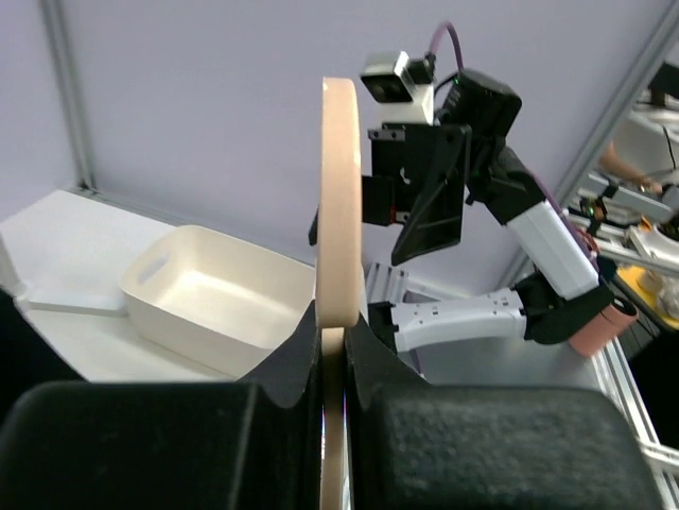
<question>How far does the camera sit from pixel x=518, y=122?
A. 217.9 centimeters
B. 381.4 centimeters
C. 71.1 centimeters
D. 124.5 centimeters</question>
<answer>C</answer>
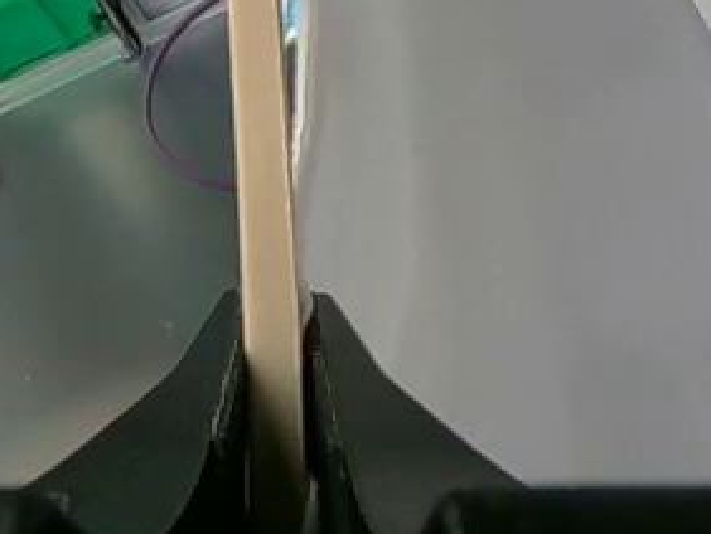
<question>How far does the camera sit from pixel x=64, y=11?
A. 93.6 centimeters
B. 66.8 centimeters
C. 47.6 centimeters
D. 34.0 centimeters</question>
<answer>A</answer>
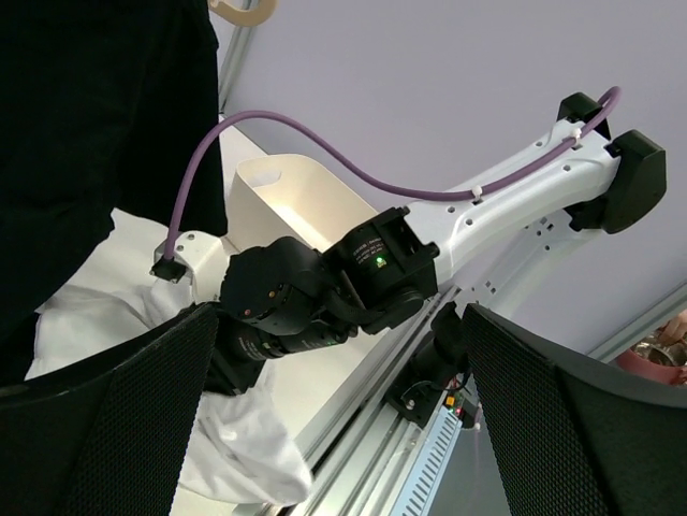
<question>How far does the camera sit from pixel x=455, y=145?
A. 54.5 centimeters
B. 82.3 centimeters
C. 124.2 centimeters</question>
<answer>B</answer>
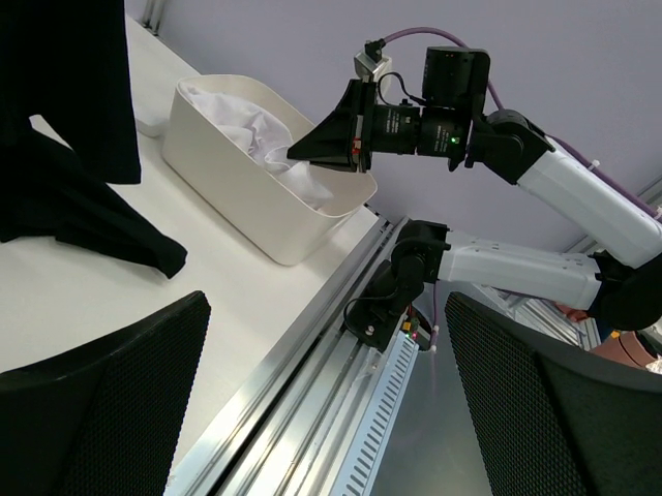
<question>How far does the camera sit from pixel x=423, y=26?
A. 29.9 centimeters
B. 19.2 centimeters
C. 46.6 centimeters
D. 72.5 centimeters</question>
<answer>D</answer>
